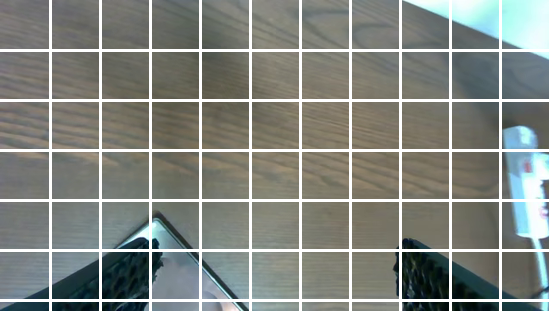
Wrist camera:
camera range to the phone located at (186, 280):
0.292 meters
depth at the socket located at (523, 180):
0.512 meters
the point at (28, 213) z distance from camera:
0.257 meters
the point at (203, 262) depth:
0.306 meters
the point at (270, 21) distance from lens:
0.393 meters
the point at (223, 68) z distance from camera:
0.354 meters
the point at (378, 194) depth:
0.409 meters
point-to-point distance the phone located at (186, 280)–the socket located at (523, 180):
0.598 meters
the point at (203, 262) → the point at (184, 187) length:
0.084 meters
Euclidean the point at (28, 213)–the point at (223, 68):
0.250 meters
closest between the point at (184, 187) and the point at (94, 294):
The point at (94, 294)
